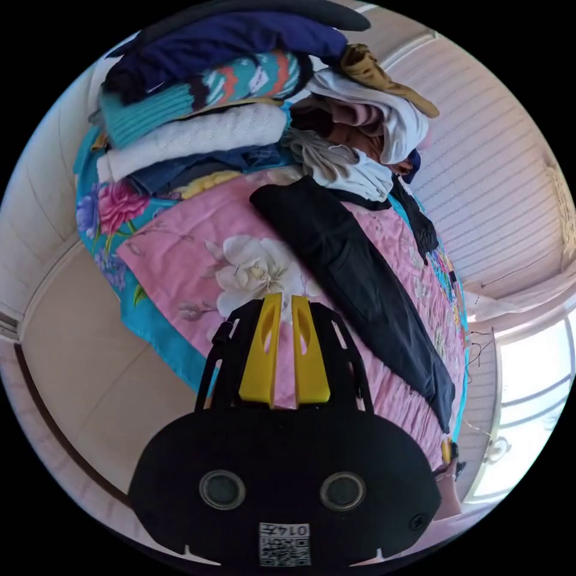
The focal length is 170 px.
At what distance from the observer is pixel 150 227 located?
174mm

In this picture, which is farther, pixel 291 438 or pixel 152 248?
pixel 152 248

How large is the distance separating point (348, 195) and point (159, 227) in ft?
1.50

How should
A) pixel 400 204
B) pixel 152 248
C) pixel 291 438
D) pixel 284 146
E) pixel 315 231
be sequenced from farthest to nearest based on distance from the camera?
pixel 400 204 → pixel 284 146 → pixel 315 231 → pixel 152 248 → pixel 291 438

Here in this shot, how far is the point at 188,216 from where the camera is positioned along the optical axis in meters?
0.20

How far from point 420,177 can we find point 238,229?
208.7cm

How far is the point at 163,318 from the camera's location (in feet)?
0.61

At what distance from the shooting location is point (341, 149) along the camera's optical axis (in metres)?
0.31

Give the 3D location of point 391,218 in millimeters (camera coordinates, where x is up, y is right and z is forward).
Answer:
(314, 419, 587)

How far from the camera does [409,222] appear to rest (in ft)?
2.55

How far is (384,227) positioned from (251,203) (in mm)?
469

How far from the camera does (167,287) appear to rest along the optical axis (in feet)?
0.59

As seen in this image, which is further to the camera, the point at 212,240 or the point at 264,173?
the point at 264,173

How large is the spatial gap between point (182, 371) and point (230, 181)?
0.33 m

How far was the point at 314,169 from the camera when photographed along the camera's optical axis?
0.35 metres

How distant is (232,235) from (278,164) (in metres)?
0.29

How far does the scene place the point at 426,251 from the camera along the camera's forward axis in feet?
2.51

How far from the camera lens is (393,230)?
550mm

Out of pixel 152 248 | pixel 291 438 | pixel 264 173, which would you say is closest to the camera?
pixel 291 438

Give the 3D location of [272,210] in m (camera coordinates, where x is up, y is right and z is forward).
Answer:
(0.130, -0.028, 0.242)

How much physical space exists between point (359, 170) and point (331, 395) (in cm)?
51.7

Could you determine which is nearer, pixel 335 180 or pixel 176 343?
pixel 176 343

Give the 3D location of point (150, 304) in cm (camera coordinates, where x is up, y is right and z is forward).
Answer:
(-1.4, -19.1, 18.3)
